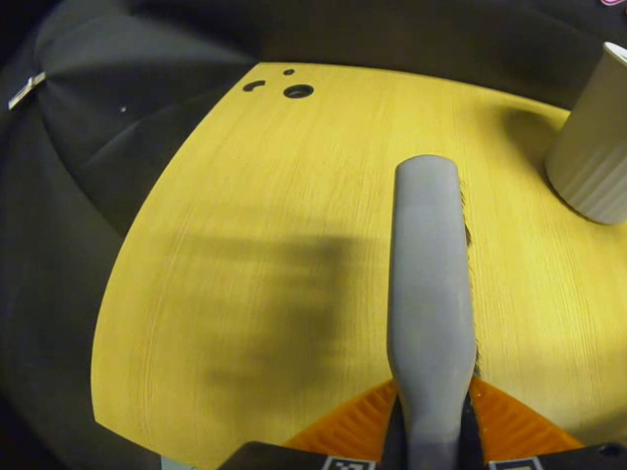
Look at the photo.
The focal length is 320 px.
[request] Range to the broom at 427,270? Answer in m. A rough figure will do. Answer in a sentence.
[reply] The distance from the camera to the broom at 427,270 is 0.12 m.
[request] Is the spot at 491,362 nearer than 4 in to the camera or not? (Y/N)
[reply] N.
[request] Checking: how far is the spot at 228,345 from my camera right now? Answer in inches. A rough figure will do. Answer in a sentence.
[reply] Seen from the camera, the spot at 228,345 lies at a depth of 11 in.
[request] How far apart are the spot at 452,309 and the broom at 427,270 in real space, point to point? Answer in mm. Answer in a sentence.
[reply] In the real scene, the spot at 452,309 and the broom at 427,270 are separated by 20 mm, point to point.
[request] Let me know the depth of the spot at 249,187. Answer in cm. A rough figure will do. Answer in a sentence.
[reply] The z-distance from the camera to the spot at 249,187 is 38 cm.
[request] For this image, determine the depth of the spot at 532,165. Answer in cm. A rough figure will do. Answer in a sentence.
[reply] In this image, the depth of the spot at 532,165 is roughly 38 cm.
